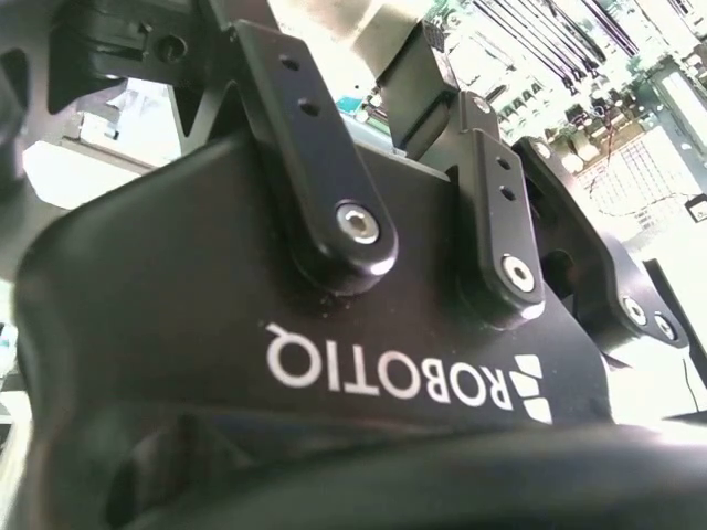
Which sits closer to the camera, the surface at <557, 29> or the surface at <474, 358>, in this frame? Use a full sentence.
The surface at <557, 29> and the surface at <474, 358> differ in depth, and the closer of them is the surface at <474, 358>.

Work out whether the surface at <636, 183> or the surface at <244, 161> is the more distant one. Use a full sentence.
Depth comparison of the surface at <636, 183> and the surface at <244, 161>: the farther is the surface at <636, 183>.

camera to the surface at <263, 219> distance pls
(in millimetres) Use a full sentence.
The z-distance from the camera to the surface at <263, 219> is 78 mm.

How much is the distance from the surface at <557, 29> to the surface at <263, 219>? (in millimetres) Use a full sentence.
As the crow flies, the surface at <557, 29> to the surface at <263, 219> is 375 mm.

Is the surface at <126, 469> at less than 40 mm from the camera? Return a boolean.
false

